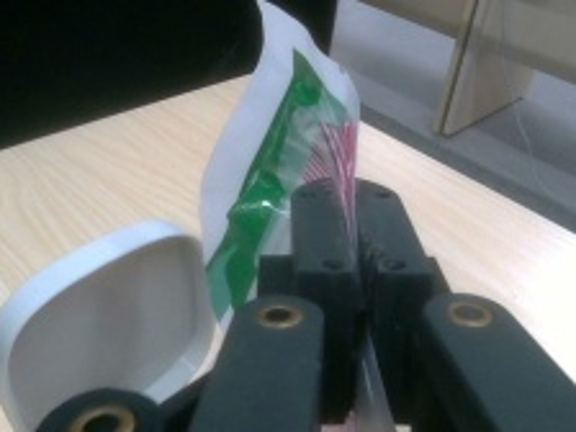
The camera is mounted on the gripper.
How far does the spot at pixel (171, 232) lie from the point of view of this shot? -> Roughly 0.6 ft
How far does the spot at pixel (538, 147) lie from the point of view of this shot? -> Roughly 6.7 ft
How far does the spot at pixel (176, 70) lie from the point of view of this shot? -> Roughly 3.7 ft
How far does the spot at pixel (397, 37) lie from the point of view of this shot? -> Roughly 7.6 ft
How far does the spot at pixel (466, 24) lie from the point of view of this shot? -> Roughly 5.6 ft
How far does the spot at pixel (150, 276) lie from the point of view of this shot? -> Roughly 0.6 ft
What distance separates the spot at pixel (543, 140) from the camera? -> Roughly 6.8 ft
